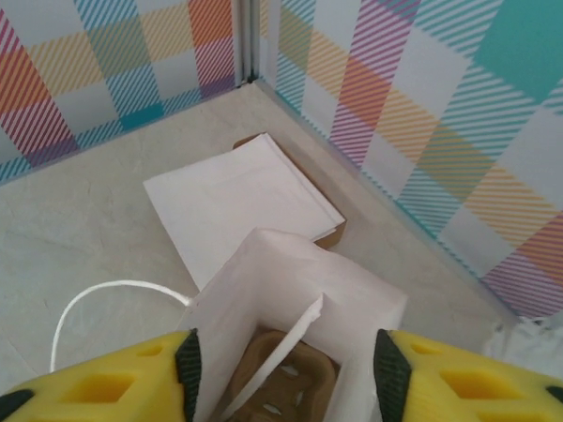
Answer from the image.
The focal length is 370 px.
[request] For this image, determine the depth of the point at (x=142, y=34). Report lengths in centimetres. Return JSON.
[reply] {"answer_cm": 61.8}
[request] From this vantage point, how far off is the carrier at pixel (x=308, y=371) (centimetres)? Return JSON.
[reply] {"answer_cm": 43.6}
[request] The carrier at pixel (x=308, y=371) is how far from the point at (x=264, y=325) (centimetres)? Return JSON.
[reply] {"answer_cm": 7.7}
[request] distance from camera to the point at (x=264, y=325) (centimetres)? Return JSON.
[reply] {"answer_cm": 43.0}
